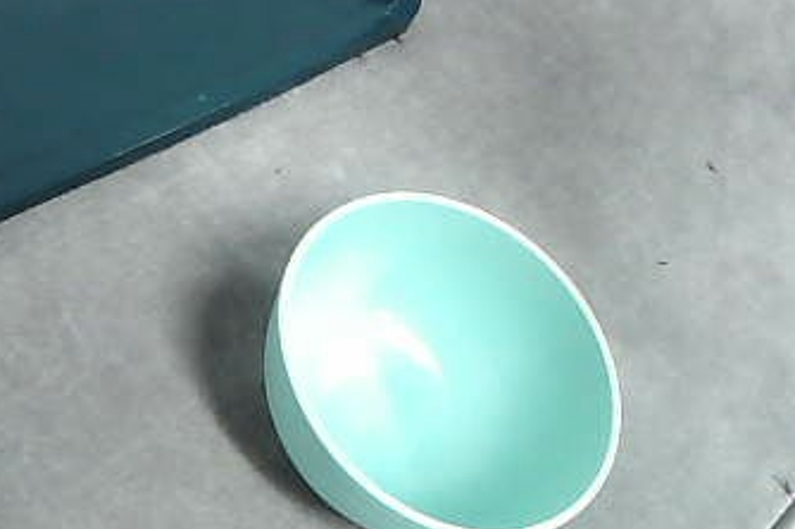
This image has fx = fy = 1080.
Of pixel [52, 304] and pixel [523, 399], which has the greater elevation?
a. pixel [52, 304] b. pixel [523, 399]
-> b. pixel [523, 399]
